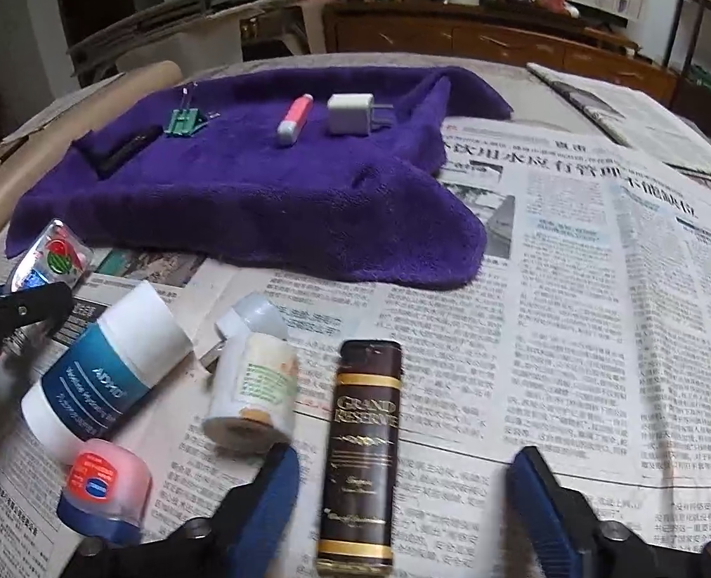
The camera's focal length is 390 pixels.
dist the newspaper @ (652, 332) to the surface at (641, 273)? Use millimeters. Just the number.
39

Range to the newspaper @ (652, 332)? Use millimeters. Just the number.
135

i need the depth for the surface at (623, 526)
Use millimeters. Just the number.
56

